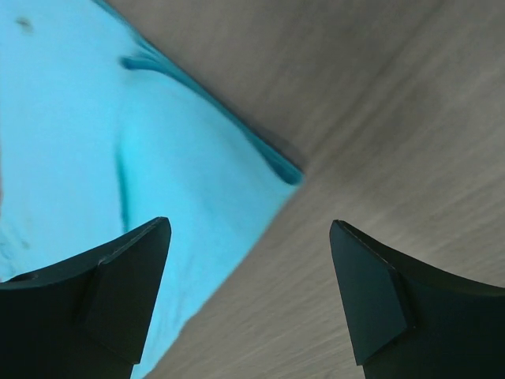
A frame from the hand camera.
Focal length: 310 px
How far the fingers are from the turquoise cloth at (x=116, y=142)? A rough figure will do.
approximately 0.17 metres
